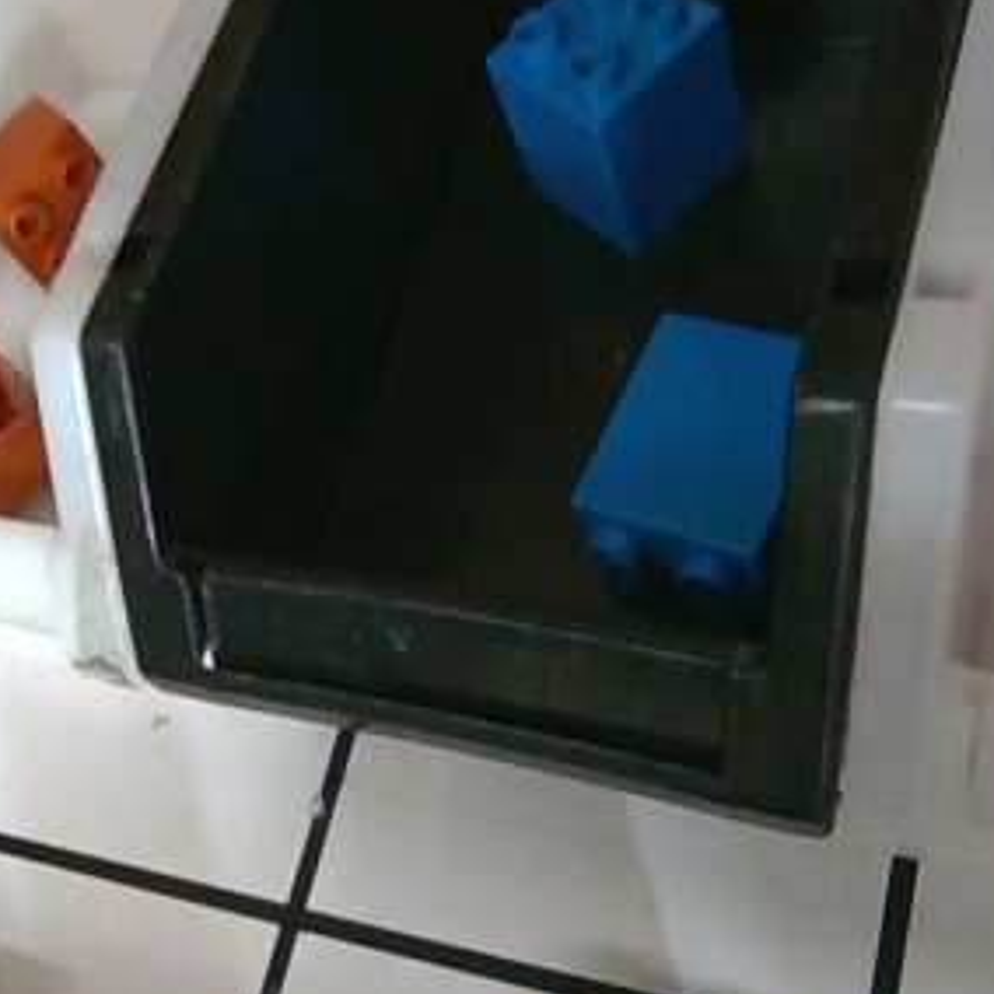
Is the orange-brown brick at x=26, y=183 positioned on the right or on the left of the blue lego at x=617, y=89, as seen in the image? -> left
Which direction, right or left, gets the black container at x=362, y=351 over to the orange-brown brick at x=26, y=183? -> left
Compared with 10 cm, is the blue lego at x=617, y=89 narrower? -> yes
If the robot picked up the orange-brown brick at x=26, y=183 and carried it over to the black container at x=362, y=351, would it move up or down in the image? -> down
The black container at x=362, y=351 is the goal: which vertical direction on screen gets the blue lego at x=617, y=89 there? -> down
